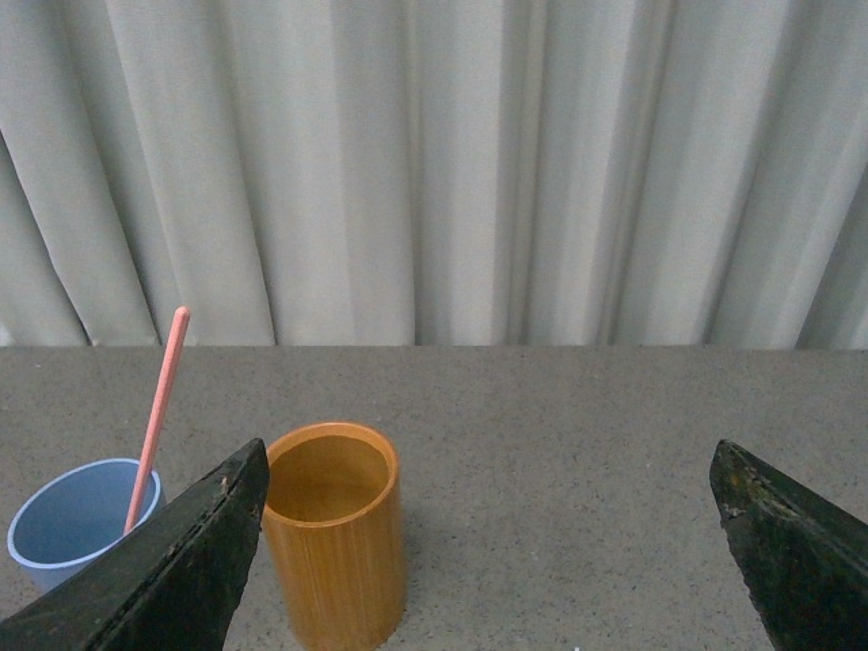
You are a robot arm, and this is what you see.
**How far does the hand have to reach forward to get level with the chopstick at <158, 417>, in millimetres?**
167 millimetres

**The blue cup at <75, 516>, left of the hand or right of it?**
Left

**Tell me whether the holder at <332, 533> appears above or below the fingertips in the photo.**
Below

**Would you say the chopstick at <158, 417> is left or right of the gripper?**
Left

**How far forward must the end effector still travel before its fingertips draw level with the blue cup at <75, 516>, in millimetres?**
162 millimetres

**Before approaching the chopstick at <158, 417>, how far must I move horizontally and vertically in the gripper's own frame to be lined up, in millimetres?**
168 millimetres to the left, 128 millimetres down

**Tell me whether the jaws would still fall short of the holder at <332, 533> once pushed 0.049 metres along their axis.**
Yes

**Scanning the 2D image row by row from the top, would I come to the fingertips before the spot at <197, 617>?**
Yes

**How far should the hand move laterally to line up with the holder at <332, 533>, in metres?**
0.061 metres to the left

